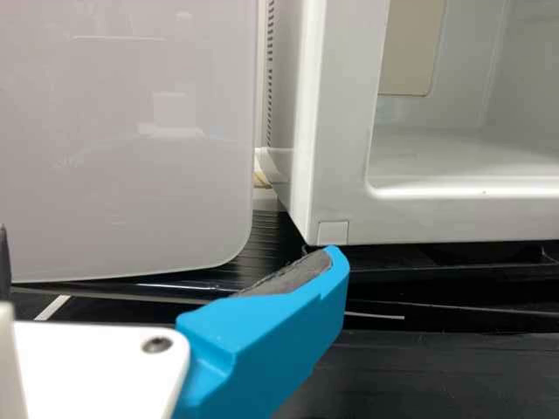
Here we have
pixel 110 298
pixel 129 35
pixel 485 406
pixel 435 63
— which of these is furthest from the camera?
pixel 435 63

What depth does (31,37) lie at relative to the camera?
0.855 ft

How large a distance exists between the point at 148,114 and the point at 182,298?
0.499 ft

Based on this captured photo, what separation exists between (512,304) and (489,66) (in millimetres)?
284

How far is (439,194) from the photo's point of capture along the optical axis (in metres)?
0.298

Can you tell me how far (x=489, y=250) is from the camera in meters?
0.311

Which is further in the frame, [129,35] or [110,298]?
[110,298]

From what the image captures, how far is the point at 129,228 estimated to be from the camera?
1.026ft

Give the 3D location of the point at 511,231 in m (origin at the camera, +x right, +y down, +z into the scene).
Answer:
(0.179, 0.018, 0.306)

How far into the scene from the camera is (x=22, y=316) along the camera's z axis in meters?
0.328

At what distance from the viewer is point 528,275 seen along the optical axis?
0.305 meters

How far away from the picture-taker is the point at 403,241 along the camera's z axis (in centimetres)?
30.4

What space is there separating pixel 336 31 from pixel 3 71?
0.740 feet

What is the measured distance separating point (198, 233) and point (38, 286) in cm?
14.3

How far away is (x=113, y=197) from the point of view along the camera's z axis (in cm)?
30.3

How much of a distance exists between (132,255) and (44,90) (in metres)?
0.136

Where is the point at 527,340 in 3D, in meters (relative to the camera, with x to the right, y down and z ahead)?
(0.155, 0.082, 0.246)

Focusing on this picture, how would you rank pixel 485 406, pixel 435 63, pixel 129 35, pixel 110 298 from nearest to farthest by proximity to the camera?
pixel 485 406 → pixel 129 35 → pixel 110 298 → pixel 435 63

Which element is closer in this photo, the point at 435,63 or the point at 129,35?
the point at 129,35

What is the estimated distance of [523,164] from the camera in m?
0.374

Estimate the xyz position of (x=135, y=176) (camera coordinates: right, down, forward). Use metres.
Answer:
(-0.108, -0.024, 0.298)

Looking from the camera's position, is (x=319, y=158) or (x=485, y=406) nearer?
(x=485, y=406)

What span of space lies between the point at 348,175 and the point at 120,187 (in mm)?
172
